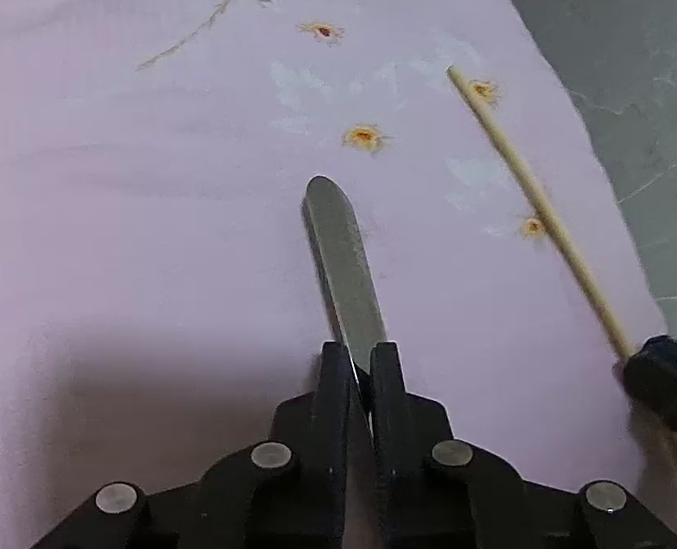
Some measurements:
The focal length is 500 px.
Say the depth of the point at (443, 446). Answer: 8.2 centimeters
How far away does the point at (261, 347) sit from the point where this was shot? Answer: 13.0 centimeters
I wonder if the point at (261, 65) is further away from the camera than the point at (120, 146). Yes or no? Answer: Yes
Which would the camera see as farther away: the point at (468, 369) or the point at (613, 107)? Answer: The point at (613, 107)
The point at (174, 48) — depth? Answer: 15.4 centimeters
